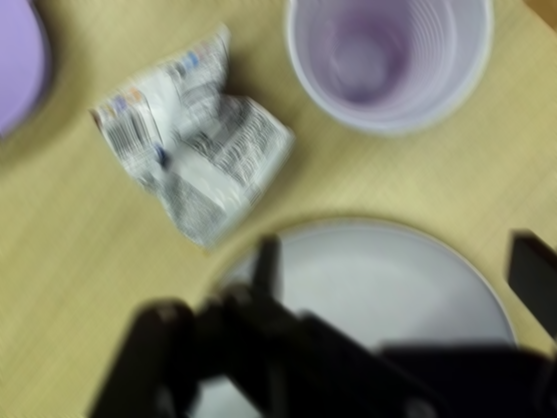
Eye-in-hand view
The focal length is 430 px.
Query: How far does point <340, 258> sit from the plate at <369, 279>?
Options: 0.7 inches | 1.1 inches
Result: 1.1 inches
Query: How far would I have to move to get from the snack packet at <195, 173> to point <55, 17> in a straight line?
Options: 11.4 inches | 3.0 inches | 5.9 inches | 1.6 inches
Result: 5.9 inches
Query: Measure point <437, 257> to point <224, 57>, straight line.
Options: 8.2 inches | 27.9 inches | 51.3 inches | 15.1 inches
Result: 8.2 inches
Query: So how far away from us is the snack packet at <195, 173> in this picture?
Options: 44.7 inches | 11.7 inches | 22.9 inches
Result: 11.7 inches
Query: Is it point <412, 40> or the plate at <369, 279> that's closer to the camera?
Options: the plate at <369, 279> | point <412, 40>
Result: point <412, 40>
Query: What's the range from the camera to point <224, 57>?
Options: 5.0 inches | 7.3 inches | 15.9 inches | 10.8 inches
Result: 10.8 inches
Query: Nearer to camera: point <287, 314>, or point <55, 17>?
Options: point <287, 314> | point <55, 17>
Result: point <287, 314>
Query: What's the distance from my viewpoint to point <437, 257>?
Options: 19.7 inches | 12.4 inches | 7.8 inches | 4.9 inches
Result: 12.4 inches
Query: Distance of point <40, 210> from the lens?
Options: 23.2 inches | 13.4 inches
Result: 13.4 inches
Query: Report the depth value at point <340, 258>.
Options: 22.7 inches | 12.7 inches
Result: 12.7 inches
